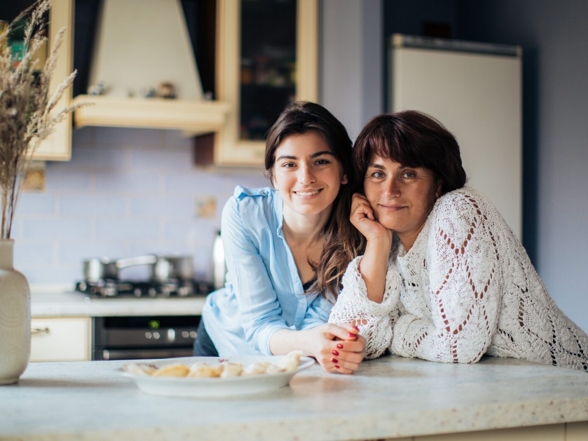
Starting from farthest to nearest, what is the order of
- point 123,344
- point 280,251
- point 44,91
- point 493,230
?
point 123,344 > point 280,251 > point 493,230 > point 44,91

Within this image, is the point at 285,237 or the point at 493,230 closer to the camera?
the point at 493,230

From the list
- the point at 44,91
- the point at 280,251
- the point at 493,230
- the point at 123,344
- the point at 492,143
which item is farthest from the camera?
the point at 492,143

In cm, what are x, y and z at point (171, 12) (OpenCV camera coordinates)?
(-56, -96, 293)

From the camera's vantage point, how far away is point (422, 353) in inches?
53.1

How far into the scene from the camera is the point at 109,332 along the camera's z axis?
2.54m

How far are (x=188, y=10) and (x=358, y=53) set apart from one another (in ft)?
3.24

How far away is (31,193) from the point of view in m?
3.02

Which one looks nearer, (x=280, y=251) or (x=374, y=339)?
(x=374, y=339)

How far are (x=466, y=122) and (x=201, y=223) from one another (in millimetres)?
1399

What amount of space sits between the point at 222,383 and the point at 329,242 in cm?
79

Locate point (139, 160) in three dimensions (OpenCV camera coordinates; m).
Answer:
(-0.77, -0.30, 3.17)

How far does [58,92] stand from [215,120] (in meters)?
1.81

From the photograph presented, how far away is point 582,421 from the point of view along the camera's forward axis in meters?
1.04

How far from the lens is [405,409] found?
928 millimetres

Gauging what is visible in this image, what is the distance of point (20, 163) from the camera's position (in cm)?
110

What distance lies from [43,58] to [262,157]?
1.07 metres

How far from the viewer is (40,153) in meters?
2.77

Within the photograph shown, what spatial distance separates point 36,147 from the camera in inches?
43.9

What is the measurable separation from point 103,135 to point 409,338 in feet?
7.22

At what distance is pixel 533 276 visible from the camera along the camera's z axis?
1432mm

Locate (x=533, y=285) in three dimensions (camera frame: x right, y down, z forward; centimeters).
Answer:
(54, 15, 142)

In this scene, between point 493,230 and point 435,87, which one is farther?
point 435,87
